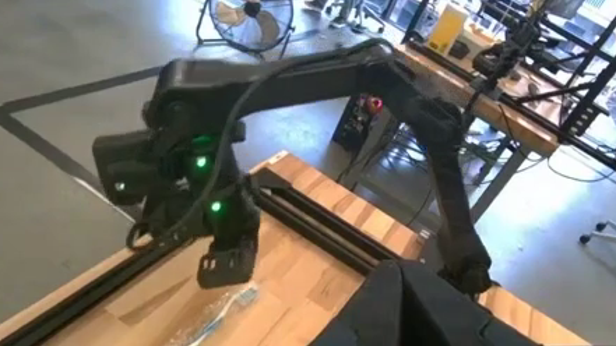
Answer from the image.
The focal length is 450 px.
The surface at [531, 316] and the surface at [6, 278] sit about 1506 mm from each other.
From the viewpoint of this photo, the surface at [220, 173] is 488 mm away.
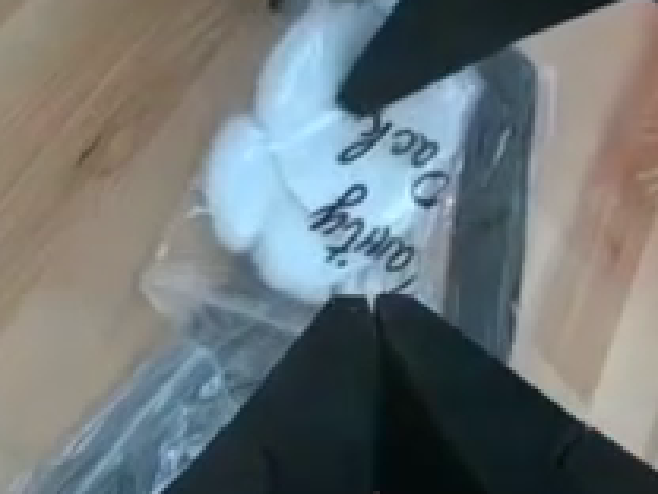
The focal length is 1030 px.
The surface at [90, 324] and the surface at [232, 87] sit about 74 mm from each other.
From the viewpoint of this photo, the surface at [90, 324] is 230 mm away.
